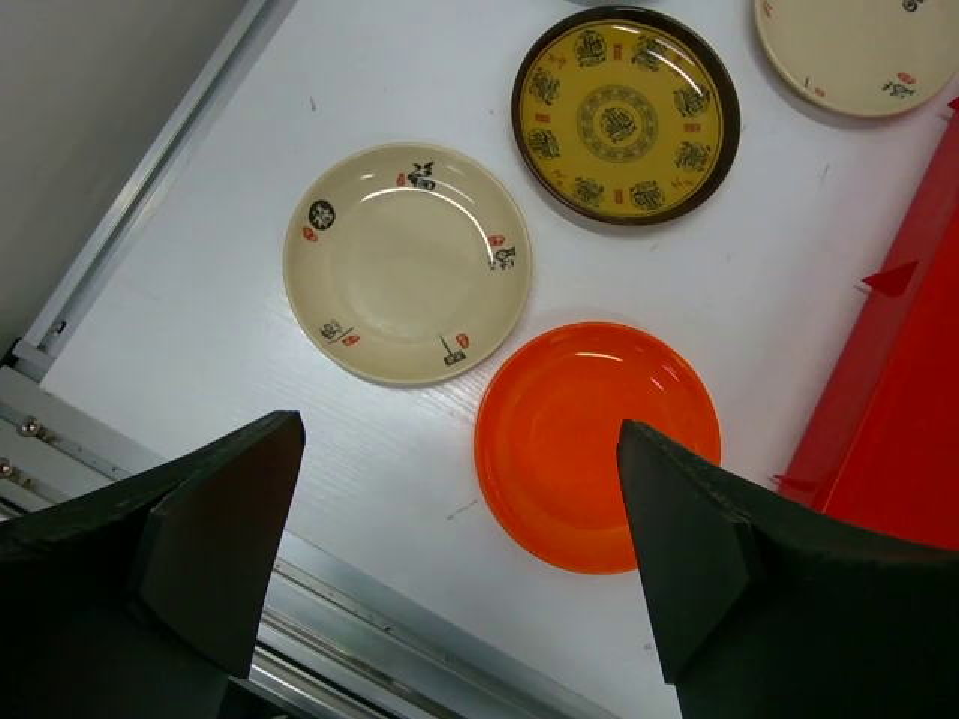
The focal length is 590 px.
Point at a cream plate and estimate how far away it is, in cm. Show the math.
Pixel: (405, 262)
Endpoints: (320, 177), (495, 351)
Size in pixels = √((495 - 320)² + (351 - 177)²) = 247 px
Actual size ≈ 15.2 cm
Distance from the camera = focal length · actual size / size in pixels = 590 · 15.2 / 247 = 36.3 cm
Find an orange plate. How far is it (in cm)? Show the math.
Pixel: (597, 445)
Endpoints: (512, 538), (666, 344)
Size in pixels = √((666 - 512)² + (538 - 344)²) = 248 px
Actual size ≈ 15.0 cm
Distance from the camera = focal length · actual size / size in pixels = 590 · 15.0 / 248 = 35.7 cm
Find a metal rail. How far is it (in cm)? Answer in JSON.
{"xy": [360, 622], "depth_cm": 35.4}
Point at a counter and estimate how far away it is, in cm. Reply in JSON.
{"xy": [375, 75], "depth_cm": 38.8}
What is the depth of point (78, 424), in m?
0.359
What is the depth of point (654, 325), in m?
0.381
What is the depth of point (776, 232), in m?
0.394
